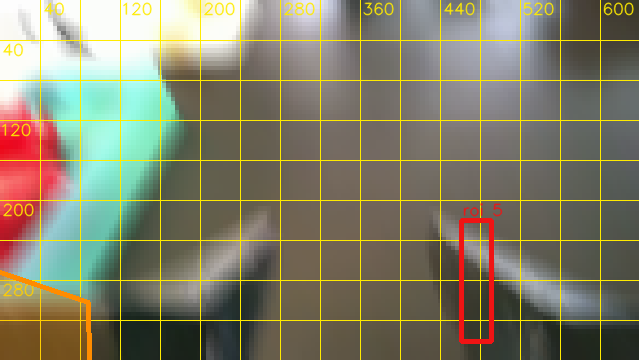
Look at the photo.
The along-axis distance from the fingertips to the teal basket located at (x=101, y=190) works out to 12.2 cm.
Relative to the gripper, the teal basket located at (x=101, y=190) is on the left.
